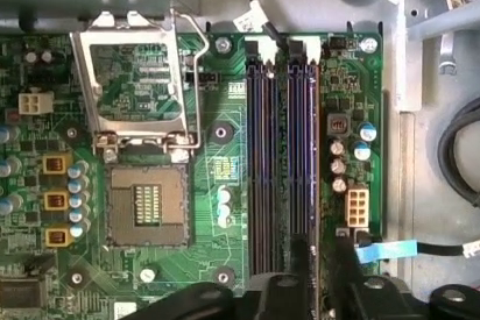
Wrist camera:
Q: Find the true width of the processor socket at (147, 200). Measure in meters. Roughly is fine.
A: Around 0.04m, I'd say.
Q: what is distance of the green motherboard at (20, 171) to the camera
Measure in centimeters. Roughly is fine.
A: 23cm or so.
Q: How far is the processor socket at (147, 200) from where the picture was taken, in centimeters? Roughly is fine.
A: About 23cm.
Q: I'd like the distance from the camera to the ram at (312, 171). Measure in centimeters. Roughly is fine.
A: It's roughly 22cm from the lens.
